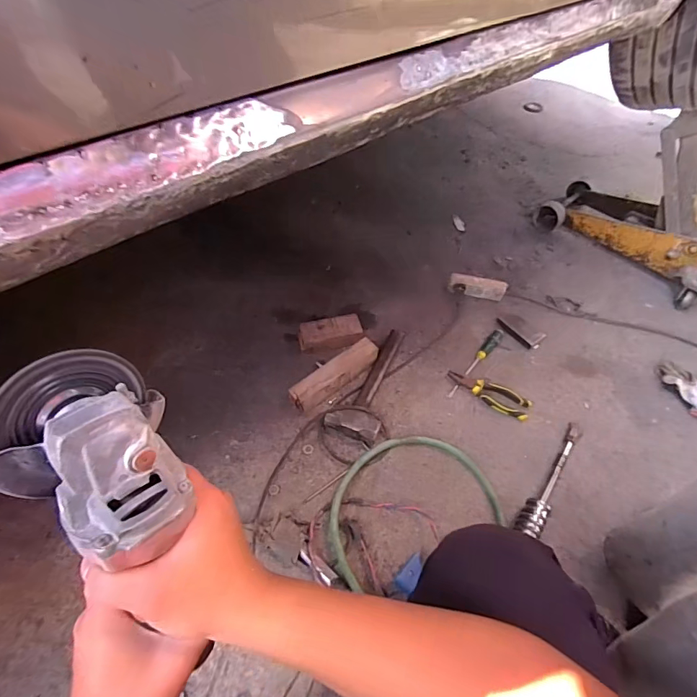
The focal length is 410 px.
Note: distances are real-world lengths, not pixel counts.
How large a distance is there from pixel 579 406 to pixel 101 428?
3.211 feet

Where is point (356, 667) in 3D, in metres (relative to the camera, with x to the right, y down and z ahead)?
(0.006, 0.218, 0.280)

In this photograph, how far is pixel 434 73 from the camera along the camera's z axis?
1.350 feet

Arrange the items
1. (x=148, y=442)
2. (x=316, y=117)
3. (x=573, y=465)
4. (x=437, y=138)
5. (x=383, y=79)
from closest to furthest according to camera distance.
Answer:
(x=148, y=442) < (x=316, y=117) < (x=383, y=79) < (x=573, y=465) < (x=437, y=138)

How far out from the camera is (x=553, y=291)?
1181 millimetres

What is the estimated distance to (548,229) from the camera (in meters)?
1.34

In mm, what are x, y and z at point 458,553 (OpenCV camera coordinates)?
(114, 213, 423)

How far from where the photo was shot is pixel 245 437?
0.86 metres

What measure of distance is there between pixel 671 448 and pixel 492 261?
66.1 cm

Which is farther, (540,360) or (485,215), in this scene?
(485,215)

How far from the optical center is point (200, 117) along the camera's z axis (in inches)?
12.11

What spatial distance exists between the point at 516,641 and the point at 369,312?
2.856 ft

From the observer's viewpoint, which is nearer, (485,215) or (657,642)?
(657,642)

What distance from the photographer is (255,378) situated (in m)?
0.96

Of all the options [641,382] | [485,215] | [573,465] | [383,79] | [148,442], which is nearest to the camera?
[148,442]

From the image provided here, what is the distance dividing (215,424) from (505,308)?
79.5 centimetres

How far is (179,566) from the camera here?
0.26 m

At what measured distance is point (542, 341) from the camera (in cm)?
103.7

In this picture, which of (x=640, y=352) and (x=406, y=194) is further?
(x=406, y=194)

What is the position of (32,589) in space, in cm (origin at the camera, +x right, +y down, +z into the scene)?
(-53.2, 40.5, 69.2)

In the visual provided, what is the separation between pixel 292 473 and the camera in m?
0.82

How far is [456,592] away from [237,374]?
684 mm

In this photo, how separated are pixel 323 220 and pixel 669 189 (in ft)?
3.18
